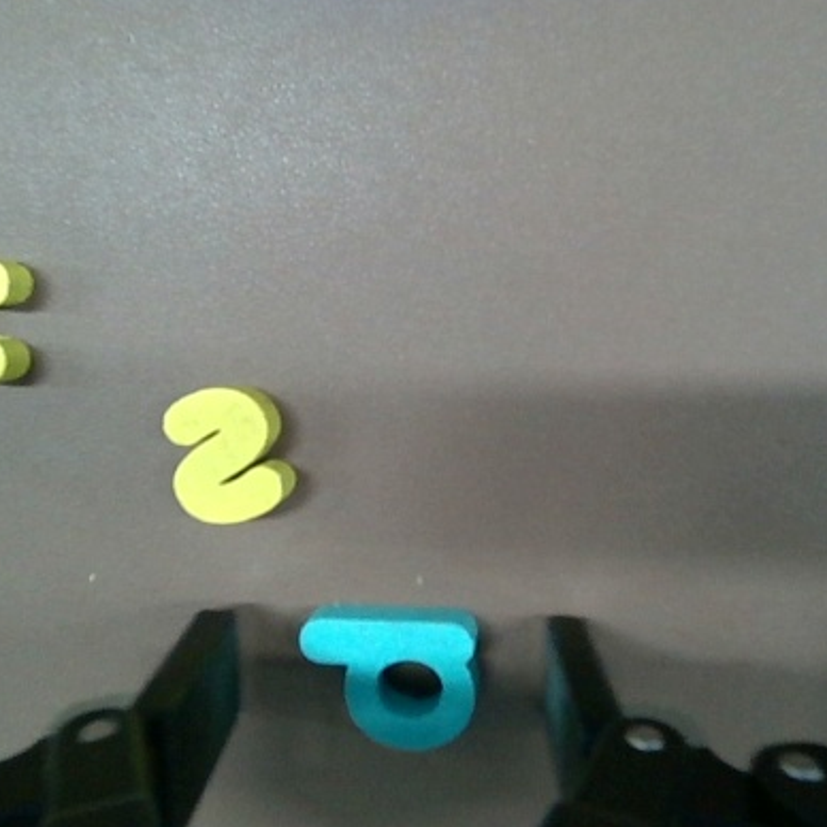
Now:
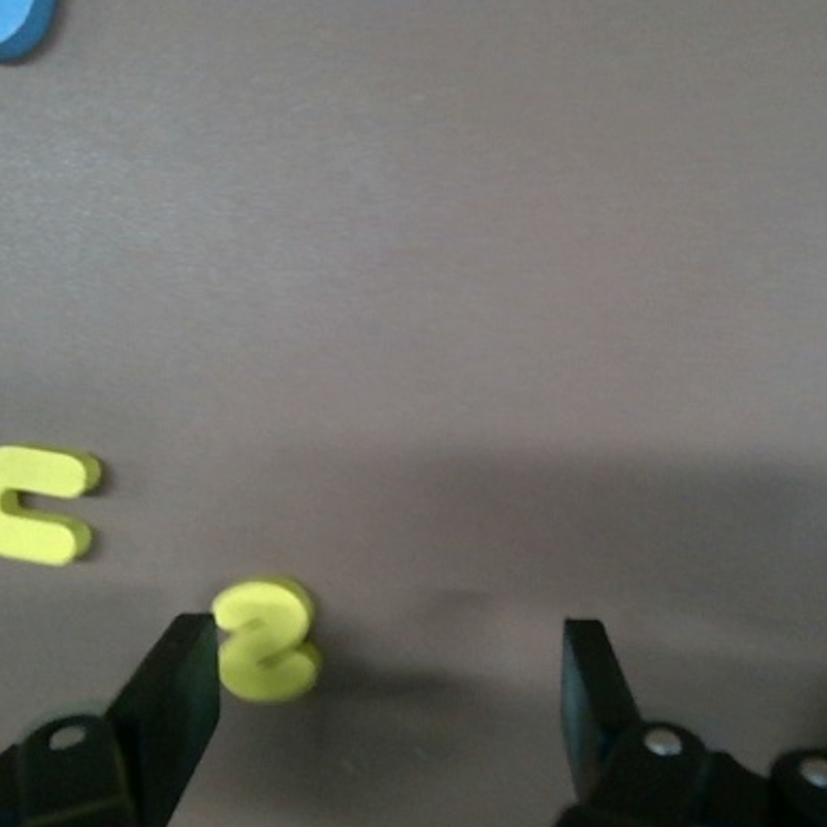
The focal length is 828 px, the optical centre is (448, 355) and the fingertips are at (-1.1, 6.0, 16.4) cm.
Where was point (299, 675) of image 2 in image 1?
[268, 493]
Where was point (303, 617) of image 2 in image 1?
[270, 429]
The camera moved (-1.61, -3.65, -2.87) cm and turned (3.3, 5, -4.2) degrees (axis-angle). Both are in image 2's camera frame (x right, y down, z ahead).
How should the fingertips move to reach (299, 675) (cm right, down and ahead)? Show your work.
Same point in image 1: (268, 493)
Lens distortion: small
With the camera's turn undone = (268, 493) rotated by (-3.3, -5, 4.2) degrees = (176, 530)
Disparity in y = 530 - 675 = -145 px
Pixels from centre = 530 - 355 = 175 px
Depth = (focal length * move down - pixels from centre * move ahead) / disparity = (828 * (-3.65) - 175 * (-2.87)) / (-145) = (-3022.2 - (-502.25)) / (-145) = -2519.95 / (-145) = 17.4 cm
Right of the camera = (x - centre x) * depth / focal length = (299 - 448) * 17.4 / 828 = -3.1 cm
Down from the camera = (y - centre y) * depth / focal length = (675 - 355) * 17.4 / 828 = 6.7 cm
From the fingertips = (right, down, depth) - fingertips = (-3.1, 6.7, 17.4) - (-1.1, 6.0, 16.4) = (-2.0, 0.7, 1.0) cm
Is that point where the fingertips would close? maybe
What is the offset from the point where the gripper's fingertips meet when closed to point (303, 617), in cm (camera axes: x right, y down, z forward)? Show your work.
Same point in image 1: (270, 429)
Lens distortion: small
With the camera's turn undone = (270, 429) rotated by (-3.3, -5, 4.2) degrees = (184, 463)
Disparity in y = 463 - 617 = -154 px
Pixels from centre = 463 - 355 = 108 px
Depth = (focal length * move down - pixels from centre * move ahead) / disparity = (828 * (-3.65) - 108 * (-2.87)) / (-154) = (-3022.2 - (-309.96)) / (-154) = -2712.24 / (-154) = 17.6 cm
Right of the camera = (x - centre x) * depth / focal length = (303 - 448) * 17.6 / 828 = -3.1 cm
Down from the camera = (y - centre y) * depth / focal length = (617 - 355) * 17.6 / 828 = 5.6 cm
From the fingertips = (right, down, depth) - fingertips = (-3.1, 5.6, 17.6) - (-1.1, 6.0, 16.4) = (-2.0, -0.4, 1.2) cm
Is that point where the fingertips would close? maybe
